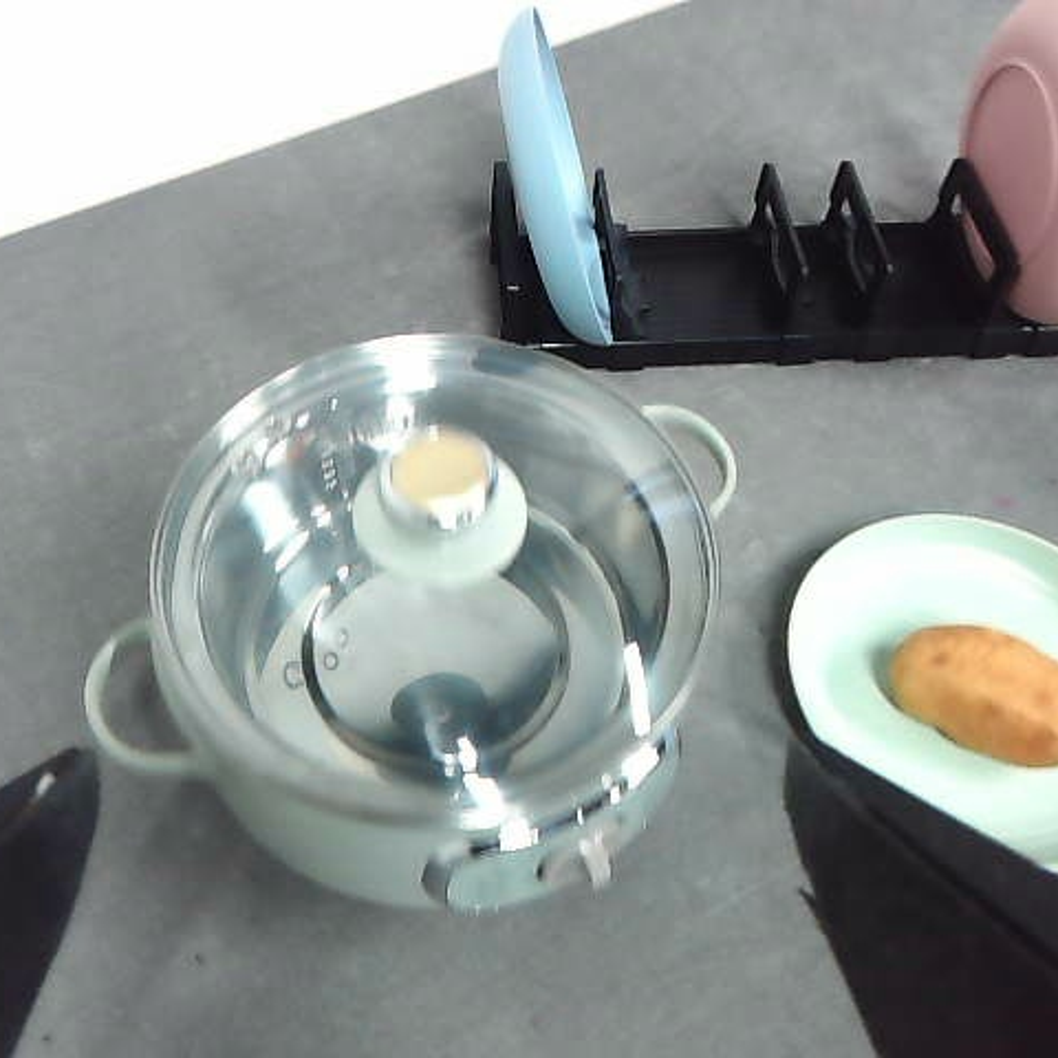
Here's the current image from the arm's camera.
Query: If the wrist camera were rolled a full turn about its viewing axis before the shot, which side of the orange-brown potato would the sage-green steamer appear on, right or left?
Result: left
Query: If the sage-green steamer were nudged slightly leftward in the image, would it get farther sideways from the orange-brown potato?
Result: yes
